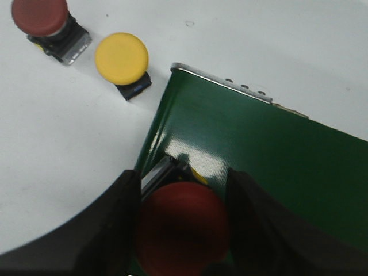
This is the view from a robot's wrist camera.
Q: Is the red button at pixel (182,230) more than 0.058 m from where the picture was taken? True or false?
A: true
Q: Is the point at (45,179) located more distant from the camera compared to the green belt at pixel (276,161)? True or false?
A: true
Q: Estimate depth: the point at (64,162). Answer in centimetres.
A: Approximately 26.5 cm.
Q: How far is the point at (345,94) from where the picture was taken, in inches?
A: It's 11.8 in away.
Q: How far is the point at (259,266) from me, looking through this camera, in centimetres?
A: Its depth is about 8.4 cm.
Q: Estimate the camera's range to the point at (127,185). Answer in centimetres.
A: 10.7 cm, roughly.
